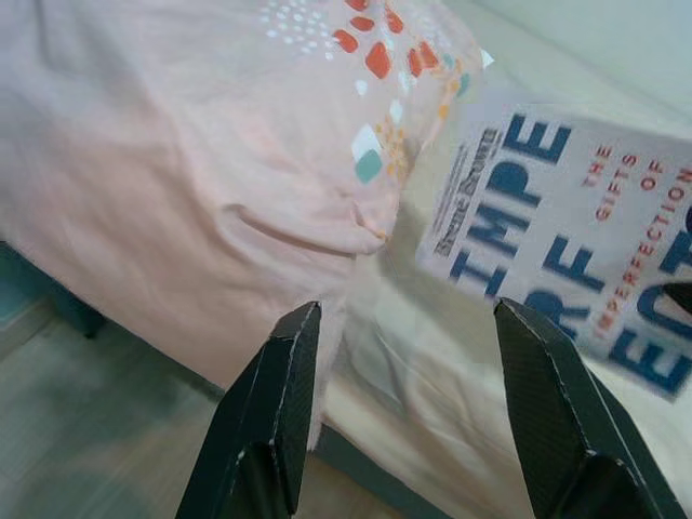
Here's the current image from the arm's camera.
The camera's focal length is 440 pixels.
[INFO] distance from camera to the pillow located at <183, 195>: 25.0 centimeters
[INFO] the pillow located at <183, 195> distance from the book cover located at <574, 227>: 25.3 centimeters
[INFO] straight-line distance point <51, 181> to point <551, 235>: 33.0 centimeters
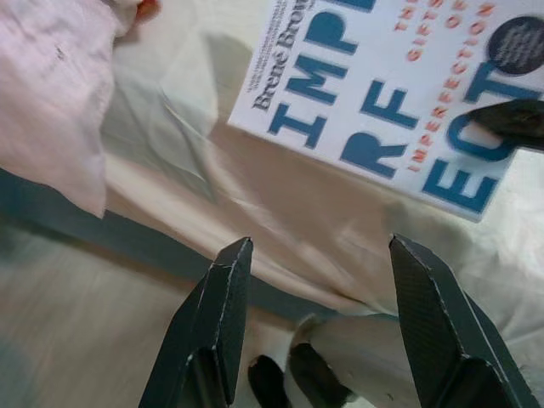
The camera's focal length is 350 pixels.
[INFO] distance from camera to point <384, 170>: 25.0 centimeters
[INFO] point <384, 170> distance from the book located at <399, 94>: 5.4 centimeters
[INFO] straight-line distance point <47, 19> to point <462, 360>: 24.2 centimeters
